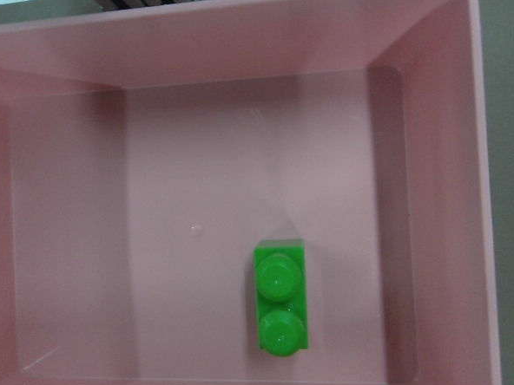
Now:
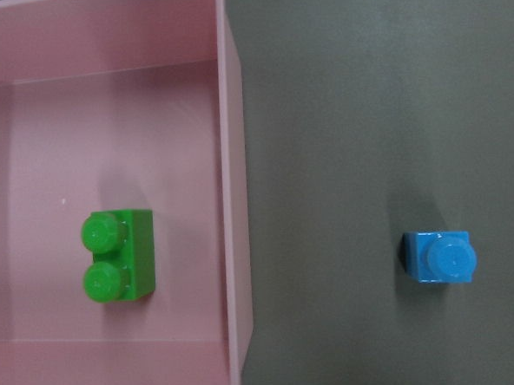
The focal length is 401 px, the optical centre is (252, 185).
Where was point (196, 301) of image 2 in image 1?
[355, 340]
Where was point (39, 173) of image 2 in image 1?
[164, 193]
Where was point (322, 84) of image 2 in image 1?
[505, 101]
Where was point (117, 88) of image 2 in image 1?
[256, 97]
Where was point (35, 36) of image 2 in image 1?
[193, 42]
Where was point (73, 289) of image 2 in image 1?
[209, 324]
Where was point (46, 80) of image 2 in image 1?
[168, 84]
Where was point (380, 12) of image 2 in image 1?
out of view
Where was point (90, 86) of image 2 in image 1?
[223, 93]
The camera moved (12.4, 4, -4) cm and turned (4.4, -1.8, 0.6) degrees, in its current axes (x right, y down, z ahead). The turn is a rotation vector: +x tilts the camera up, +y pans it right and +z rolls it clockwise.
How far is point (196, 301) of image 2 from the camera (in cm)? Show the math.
Match in image 1: (355, 340)
Lens distortion: small
Corrected for the turn = (355, 340) rotated by (-4.4, 1.8, -0.6) degrees = (374, 377)
Shift in x = 374 − 196 = 178 px
Pixels from centre = 374 − 252 = 122 px
Depth = (focal length × move right − pixels from centre × move ahead) ÷ shift = (401 × 12.4 − 122 × (-4)) ÷ 178 = (4972.4 − (-488)) ÷ 178 = 5460.4 ÷ 178 = 30.7 cm
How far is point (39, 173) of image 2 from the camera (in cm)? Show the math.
Match in image 1: (164, 193)
Lens distortion: small
Corrected for the turn = (164, 193) rotated by (-4.4, 1.8, -0.6) degrees = (177, 225)
Shift in x = 177 − 39 = 138 px
Pixels from centre = 177 − 252 = -75 px
Depth = (focal length × move right − pixels from centre × move ahead) ÷ shift = (401 × 12.4 − (-75) × (-4)) ÷ 138 = (4972.4 − 300) ÷ 138 = 4672.4 ÷ 138 = 33.9 cm
